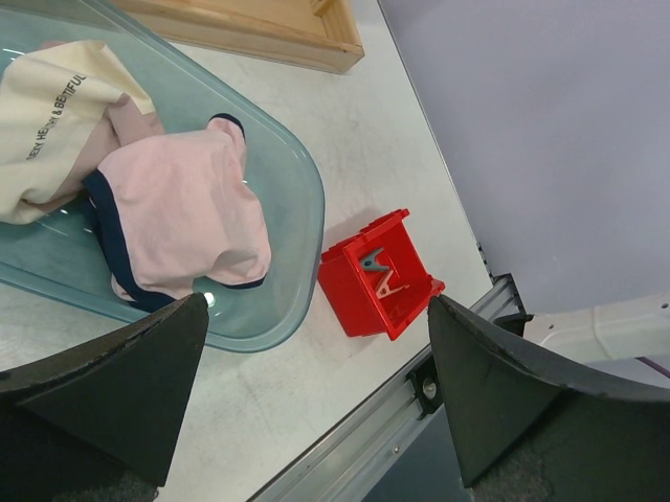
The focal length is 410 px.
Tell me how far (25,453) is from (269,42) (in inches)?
21.63

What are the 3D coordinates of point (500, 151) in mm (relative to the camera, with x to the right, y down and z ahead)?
(327, -204, 798)

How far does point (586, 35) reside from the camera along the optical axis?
2.168 ft

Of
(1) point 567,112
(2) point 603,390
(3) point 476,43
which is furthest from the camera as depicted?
(3) point 476,43

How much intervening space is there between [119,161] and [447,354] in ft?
0.979

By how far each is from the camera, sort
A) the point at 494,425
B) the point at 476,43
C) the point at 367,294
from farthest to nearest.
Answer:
the point at 476,43
the point at 367,294
the point at 494,425

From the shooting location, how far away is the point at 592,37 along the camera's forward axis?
0.658 metres

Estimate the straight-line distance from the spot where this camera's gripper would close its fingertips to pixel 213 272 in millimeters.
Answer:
263

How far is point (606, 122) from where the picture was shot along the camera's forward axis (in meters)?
0.676

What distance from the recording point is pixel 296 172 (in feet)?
1.469

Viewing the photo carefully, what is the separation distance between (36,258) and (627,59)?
0.825 meters

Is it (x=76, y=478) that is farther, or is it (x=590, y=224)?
(x=590, y=224)

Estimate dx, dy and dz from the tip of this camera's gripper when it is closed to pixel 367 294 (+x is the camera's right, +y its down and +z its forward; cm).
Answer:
(4.4, 2.6, 31.0)

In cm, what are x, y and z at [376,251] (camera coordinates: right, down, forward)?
(6.1, -0.6, 57.8)

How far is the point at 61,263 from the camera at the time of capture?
335 mm

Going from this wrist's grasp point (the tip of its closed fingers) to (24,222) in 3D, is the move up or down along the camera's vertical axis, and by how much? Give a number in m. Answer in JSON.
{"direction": "up", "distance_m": 0.042}

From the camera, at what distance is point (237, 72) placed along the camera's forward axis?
0.515 m

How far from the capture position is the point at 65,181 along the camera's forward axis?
0.977 ft

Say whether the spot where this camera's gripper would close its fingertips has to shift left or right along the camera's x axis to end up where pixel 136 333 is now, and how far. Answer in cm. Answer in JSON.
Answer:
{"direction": "left", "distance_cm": 4.4}

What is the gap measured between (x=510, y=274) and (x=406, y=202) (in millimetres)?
324

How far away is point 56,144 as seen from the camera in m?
0.311

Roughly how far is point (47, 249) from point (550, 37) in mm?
794

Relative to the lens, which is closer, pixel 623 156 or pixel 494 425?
pixel 494 425

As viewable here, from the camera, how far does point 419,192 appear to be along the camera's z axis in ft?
2.370

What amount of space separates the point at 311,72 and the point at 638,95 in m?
0.514

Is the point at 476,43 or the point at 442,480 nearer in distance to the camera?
the point at 442,480

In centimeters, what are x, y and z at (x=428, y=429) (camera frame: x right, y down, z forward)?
(13.6, 24.8, 58.3)
